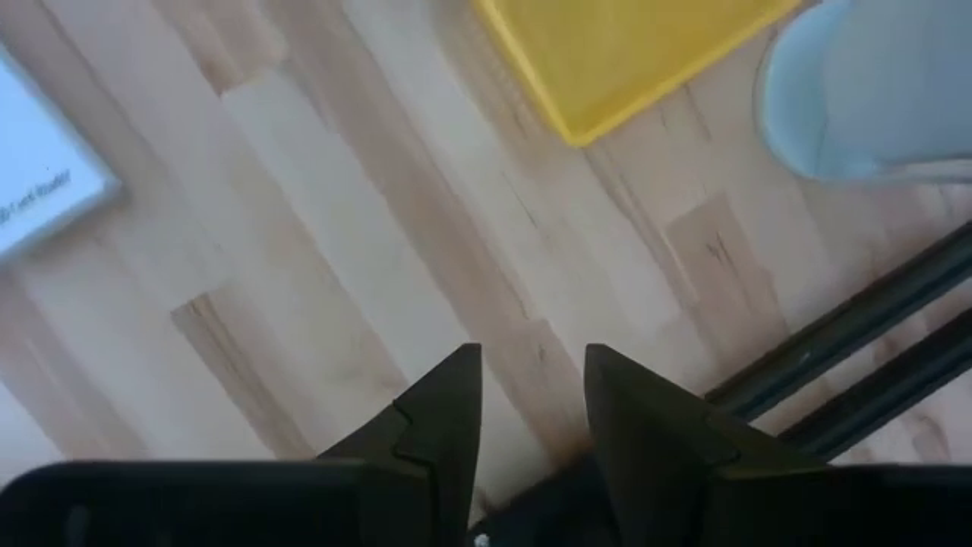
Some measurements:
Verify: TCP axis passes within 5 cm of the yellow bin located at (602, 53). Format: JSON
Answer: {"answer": false}
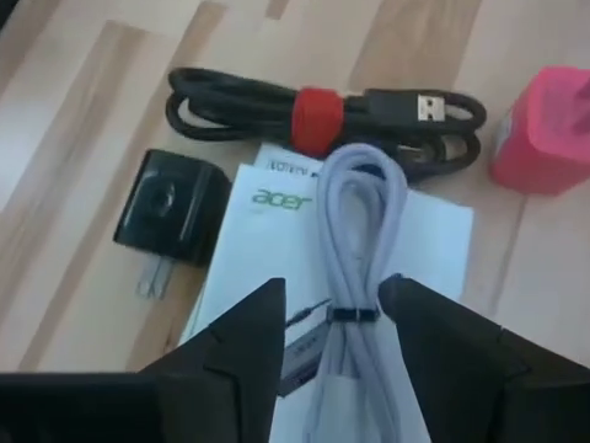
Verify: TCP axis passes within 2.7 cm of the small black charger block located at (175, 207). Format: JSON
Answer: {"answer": false}
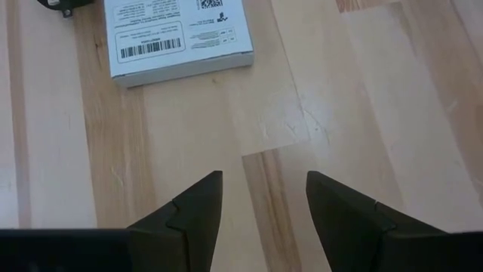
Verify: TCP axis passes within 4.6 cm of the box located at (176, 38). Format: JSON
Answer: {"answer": false}
